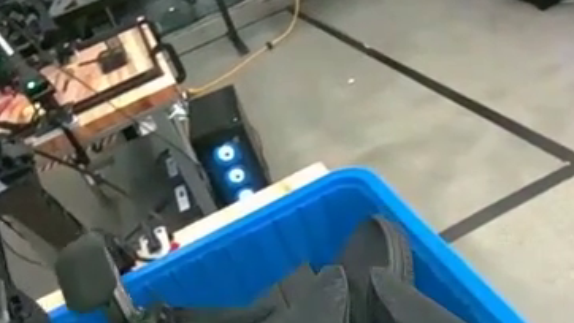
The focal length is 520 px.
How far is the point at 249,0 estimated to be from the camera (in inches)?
203.28

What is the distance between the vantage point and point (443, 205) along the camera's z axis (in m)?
2.121

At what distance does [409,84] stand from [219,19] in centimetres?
267.6

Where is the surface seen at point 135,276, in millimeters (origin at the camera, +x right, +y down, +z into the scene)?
(-167, 128, 576)

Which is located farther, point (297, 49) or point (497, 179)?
point (297, 49)

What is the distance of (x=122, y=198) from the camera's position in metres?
2.654

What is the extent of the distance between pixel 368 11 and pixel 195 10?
1789 mm

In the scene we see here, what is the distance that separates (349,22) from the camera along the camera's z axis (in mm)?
4247

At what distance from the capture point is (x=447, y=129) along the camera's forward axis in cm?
256.2

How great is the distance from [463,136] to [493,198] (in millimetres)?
506

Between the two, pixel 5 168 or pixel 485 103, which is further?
pixel 485 103

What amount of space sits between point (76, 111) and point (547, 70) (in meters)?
2.288

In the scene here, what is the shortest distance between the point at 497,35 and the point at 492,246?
1837 millimetres

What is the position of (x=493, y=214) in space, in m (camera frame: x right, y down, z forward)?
(0.812, 0.208, 1.966)

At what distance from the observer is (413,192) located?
2.256m

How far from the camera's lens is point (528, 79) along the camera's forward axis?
2.680 meters

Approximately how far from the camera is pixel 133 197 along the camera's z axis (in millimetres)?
2628

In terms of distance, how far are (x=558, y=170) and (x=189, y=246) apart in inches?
74.69

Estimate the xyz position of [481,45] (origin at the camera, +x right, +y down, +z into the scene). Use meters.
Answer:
(1.206, -0.718, 3.183)

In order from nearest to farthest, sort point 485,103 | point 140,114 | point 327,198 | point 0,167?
1. point 0,167
2. point 327,198
3. point 140,114
4. point 485,103

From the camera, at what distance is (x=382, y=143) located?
8.716ft

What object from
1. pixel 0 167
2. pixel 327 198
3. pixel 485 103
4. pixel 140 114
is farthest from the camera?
pixel 485 103

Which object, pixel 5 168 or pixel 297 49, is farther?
pixel 297 49
